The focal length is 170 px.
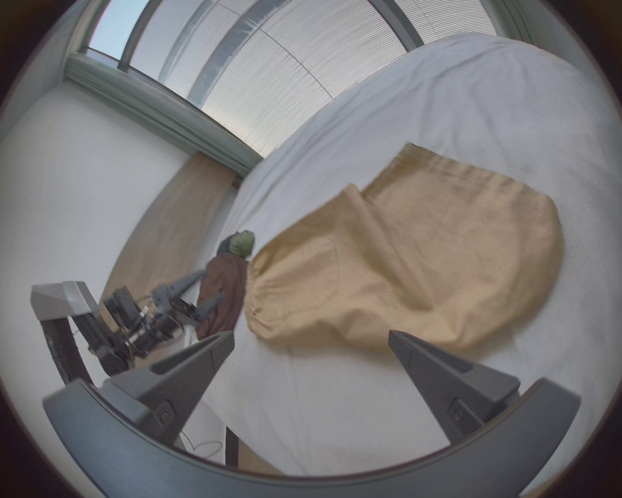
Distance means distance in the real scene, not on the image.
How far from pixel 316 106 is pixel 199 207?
41.84 inches

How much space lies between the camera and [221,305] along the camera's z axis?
44.0cm

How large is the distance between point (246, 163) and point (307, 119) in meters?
0.587

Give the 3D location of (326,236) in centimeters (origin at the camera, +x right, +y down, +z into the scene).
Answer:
(2.5, -2.0, 27.7)

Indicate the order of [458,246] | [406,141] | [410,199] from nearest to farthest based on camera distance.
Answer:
[458,246], [410,199], [406,141]

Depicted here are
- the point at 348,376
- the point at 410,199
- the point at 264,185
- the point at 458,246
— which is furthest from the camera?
the point at 264,185

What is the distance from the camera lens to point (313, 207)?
376 mm

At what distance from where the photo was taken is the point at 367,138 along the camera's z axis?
0.346 meters

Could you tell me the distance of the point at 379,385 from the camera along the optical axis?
0.464 feet

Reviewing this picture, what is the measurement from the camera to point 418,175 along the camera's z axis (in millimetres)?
208

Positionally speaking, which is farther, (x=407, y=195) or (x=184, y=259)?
(x=184, y=259)

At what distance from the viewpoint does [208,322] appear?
438mm

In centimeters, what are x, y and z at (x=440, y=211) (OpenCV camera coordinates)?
(16.0, -4.6, 17.3)

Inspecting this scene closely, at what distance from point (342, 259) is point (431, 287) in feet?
0.426

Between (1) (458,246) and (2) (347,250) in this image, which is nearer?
(1) (458,246)

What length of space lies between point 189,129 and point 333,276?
145.4 centimetres

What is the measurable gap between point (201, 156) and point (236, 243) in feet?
3.661

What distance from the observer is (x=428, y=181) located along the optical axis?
0.645 feet

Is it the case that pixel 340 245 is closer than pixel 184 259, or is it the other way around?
pixel 340 245

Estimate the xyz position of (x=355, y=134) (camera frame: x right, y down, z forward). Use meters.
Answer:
(0.120, -0.310, 0.393)

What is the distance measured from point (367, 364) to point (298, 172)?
54.2 cm

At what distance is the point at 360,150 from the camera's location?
344 mm

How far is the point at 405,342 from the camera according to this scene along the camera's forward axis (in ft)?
0.240
